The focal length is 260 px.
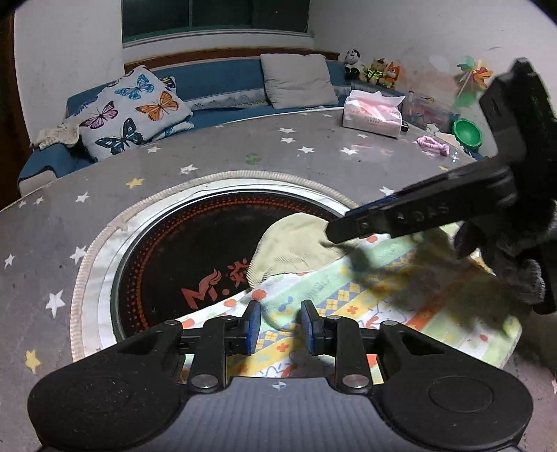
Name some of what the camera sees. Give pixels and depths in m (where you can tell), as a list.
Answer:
- round black cooktop (195, 257): 0.217 m
- butterfly cushion (136, 111): 1.046 m
- green bowl (468, 132): 1.378 m
- table (52, 216)
- small patterned garment (348, 299): 0.171 m
- tissue pack (373, 115): 0.443 m

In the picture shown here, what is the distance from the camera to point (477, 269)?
191 millimetres

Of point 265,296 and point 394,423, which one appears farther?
point 265,296

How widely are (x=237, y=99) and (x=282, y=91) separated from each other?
32.8 cm

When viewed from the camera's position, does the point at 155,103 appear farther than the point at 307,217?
Yes

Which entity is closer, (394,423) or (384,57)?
(394,423)

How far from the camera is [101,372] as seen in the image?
0.053m

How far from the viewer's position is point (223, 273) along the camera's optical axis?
0.207 m

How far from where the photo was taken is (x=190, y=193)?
0.916 ft

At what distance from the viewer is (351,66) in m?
1.904

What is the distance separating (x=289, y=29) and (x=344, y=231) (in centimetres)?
307.3

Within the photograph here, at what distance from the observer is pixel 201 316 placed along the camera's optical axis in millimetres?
171

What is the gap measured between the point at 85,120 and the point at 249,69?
1155 millimetres

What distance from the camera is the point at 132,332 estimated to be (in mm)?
161

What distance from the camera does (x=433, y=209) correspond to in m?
0.126

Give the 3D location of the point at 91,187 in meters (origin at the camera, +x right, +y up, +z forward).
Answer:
(-0.268, 0.081, 0.289)

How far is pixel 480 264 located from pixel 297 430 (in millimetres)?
252

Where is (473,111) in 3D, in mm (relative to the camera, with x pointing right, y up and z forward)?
(1411, 976, 1303)
